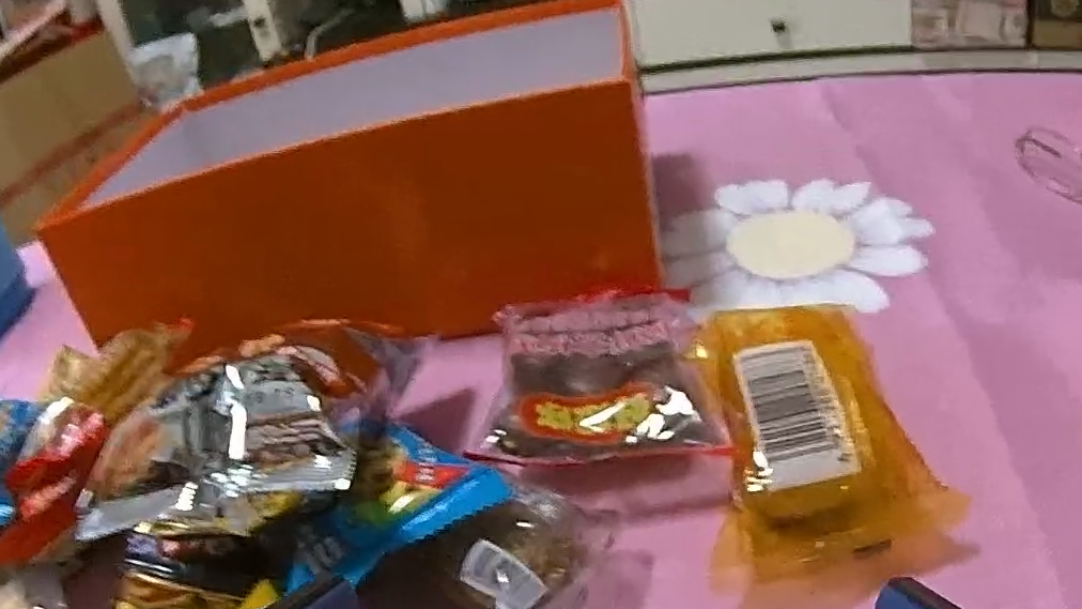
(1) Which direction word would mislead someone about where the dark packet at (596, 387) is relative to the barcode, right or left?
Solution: right
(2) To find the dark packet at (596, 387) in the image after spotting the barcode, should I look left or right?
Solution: left
